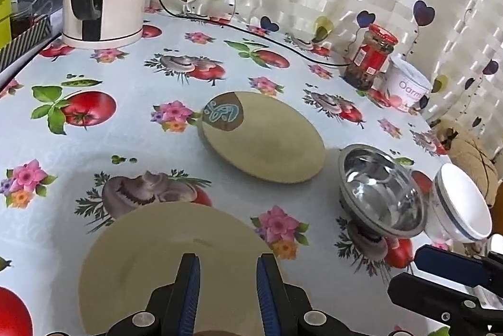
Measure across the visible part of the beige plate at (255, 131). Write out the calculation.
Actual size: about 14.7 cm
Opposite edges: (205, 108), (322, 166)
Apparent size = sqrt((322 - 205)^2 + (166 - 108)^2) = 131 px
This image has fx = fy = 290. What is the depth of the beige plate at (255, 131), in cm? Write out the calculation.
Depth = focal length * actual size / apparent size = 290 * 14.7 / 131 = 32.5 cm
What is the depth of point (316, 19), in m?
0.562
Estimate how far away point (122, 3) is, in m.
0.358
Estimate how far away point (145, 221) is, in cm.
22.1
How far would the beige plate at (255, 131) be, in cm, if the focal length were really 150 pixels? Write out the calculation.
Depth = focal length * actual size / apparent size = 150 * 14.7 / 131 = 16.8 cm
